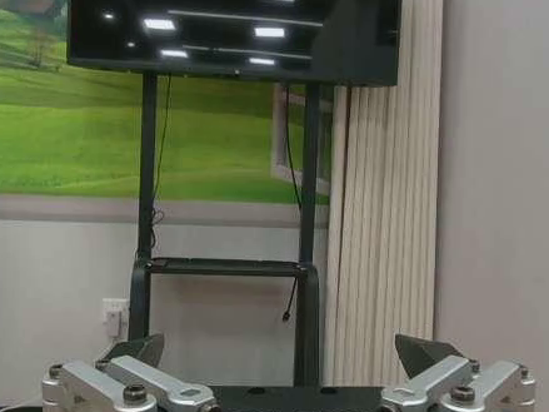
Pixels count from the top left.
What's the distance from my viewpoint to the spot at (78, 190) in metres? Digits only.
1.62

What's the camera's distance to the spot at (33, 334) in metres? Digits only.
1.60

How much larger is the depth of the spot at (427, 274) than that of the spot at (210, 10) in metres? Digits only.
0.24

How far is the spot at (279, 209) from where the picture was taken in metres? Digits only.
1.74

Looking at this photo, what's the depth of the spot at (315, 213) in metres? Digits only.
1.62

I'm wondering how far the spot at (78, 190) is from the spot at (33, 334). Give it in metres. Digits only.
0.51

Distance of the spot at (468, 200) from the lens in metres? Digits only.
1.56

